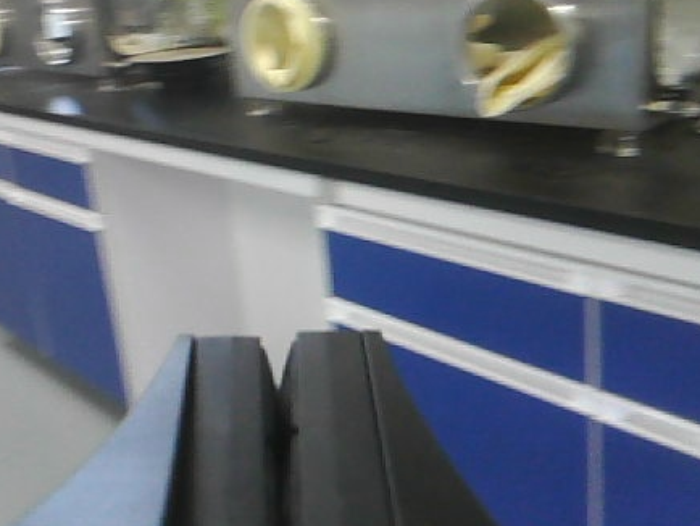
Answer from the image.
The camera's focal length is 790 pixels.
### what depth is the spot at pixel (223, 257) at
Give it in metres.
approx. 1.840 metres

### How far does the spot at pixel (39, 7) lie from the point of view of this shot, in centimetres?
approx. 177.8 centimetres

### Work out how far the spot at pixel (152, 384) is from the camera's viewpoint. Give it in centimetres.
approx. 10.9 centimetres

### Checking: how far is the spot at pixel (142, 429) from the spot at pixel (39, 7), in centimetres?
approx. 192.4 centimetres

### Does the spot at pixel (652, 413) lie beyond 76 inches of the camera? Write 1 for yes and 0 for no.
0

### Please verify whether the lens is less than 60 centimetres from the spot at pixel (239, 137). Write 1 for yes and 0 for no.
0

